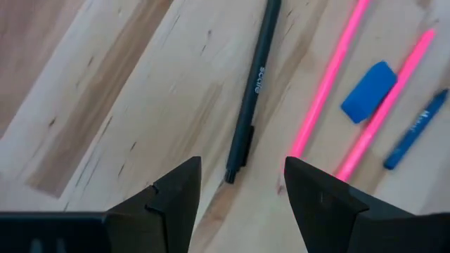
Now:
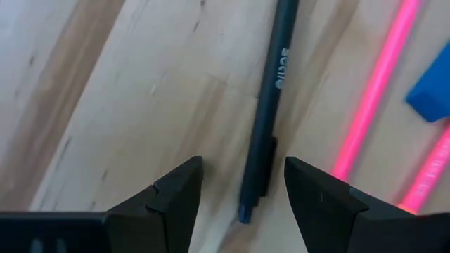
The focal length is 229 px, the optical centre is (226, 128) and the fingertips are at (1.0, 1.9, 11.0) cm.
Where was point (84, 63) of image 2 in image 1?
[126, 66]
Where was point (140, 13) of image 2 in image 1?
[167, 34]
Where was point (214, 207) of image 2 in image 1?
[209, 173]
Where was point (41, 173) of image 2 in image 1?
[88, 143]
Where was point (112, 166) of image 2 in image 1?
[139, 141]
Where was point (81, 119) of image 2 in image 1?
[119, 107]
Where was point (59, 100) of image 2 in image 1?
[106, 91]
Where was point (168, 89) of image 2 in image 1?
[182, 89]
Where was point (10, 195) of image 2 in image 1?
[65, 155]
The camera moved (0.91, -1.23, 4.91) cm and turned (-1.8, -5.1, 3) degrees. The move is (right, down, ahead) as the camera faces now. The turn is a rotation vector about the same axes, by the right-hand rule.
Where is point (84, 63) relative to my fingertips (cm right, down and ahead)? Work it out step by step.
Match in image 1: (126, 66)
Lens distortion: small
Without the rotation = (126, 66) rotated by (1.8, 5.1, -3) degrees = (146, 65)
Shift in x = 146 - 84 = 62 px
Pixels from centre = 146 - 226 = -80 px
Depth = (focal length · move right - pixels from centre · move ahead) / shift = (229 · 0.91 - (-80) · 4.91) / 62 = (208.39 - (-392.8)) / 62 = 601.19 / 62 = 9.7 cm
Right of the camera = (x - centre x) · depth / focal length = (84 - 226) · 9.7 / 229 = -6.0 cm
Down from the camera = (y - centre y) · depth / focal length = (63 - 128) · 9.7 / 229 = -2.8 cm
Offset = (right, down, depth) - fingertips = (-6.0, -2.8, 9.7) - (1.0, 1.9, 11.0) = (-7.0, -4.7, -1.3) cm
Between the fingers? no
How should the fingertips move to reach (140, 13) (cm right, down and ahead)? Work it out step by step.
Match in image 1: (167, 34)
Lens distortion: small
Without the rotation = (167, 34) rotated by (1.8, 5.1, -3) degrees = (183, 30)
Shift in x = 183 - 140 = 43 px
Pixels from centre = 183 - 226 = -43 px
Depth = (focal length · move right - pixels from centre · move ahead) / shift = (229 · 0.91 - (-43) · 4.91) / 43 = (208.39 - (-211.13)) / 43 = 419.52 / 43 = 9.8 cm
Right of the camera = (x - centre x) · depth / focal length = (140 - 226) · 9.8 / 229 = -3.7 cm
Down from the camera = (y - centre y) · depth / focal length = (13 - 128) · 9.8 / 229 = -4.9 cm
Offset = (right, down, depth) - fingertips = (-3.7, -4.9, 9.8) - (1.0, 1.9, 11.0) = (-4.7, -6.8, -1.2) cm
Between the fingers? no
